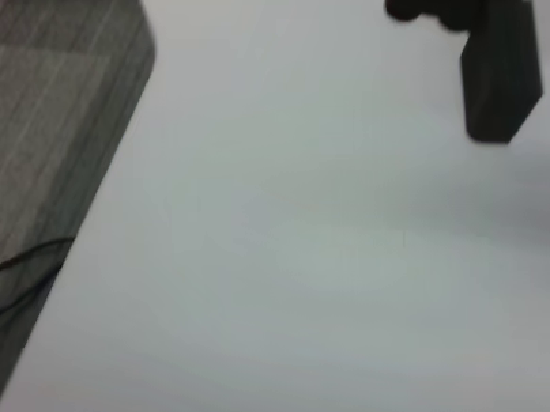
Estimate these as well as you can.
[request] depth of the spot at pixel (434, 87) relative to the spot at pixel (373, 321), how much more
[reply] Roughly 5.6 cm.
[request] Would you say the spot at pixel (29, 174) sits under 300 cm away from the camera? (yes/no)
[reply] yes
[request] Let me know the depth of the spot at pixel (161, 241).
[reply] The depth is 28.2 cm.
